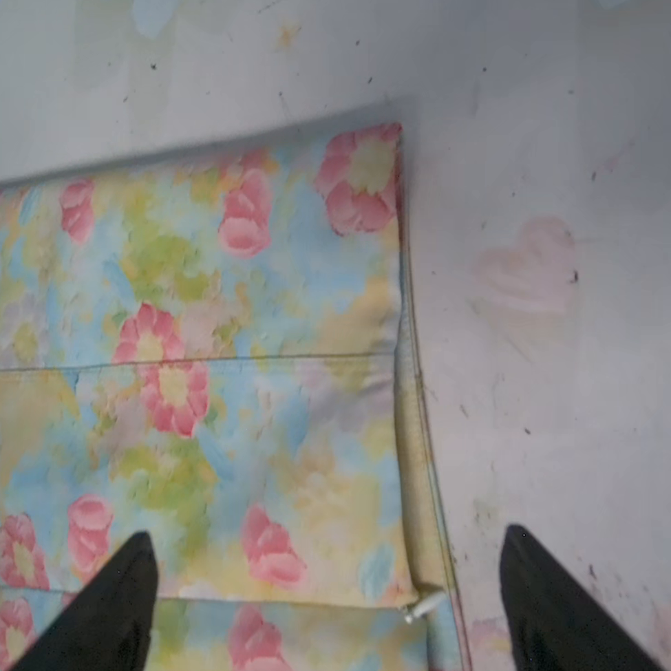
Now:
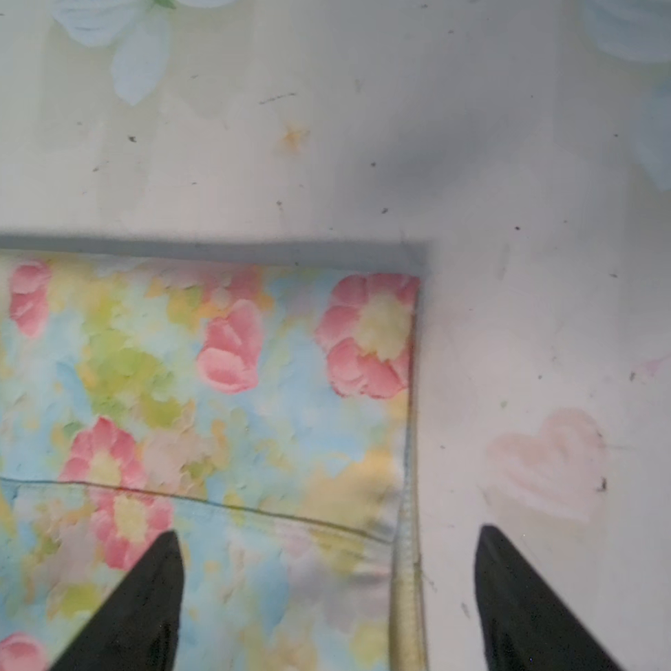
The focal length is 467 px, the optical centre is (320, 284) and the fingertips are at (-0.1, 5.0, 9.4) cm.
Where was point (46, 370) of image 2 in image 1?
[95, 269]
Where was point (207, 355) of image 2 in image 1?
[226, 226]
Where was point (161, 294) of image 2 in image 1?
[185, 181]
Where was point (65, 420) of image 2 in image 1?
[114, 311]
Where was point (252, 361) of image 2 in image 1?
[264, 222]
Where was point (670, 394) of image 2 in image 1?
[627, 185]
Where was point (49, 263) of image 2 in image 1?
[91, 178]
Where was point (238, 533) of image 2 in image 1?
[264, 379]
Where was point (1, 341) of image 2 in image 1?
[56, 251]
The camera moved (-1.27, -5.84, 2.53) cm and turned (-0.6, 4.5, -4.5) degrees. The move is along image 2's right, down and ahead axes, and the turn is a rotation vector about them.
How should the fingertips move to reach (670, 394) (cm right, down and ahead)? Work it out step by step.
Same point in image 1: (627, 185)
Lens distortion: small
Without the rotation = (627, 185) rotated by (0.6, -4.5, 4.5) degrees = (584, 207)
Disparity in y = 207 - 394 = -187 px
Pixels from centre = 207 - 284 = -77 px
Depth = (focal length × move down - pixels from centre × move ahead) / disparity = (467 × (-5.84) - (-77) × 2.53) / (-187) = (-2727.28 - (-194.81)) / (-187) = -2532.47 / (-187) = 13.5 cm
Right of the camera ≈ 10.1 cm
Down from the camera ≈ 3.0 cm
From the fingertips = (right, down, depth) - fingertips = (10.1, 3.0, 13.5) - (-0.1, 5.0, 9.4) = (10.2, -2.0, 4.1) cm
Would closing now pinch that exact spot? no
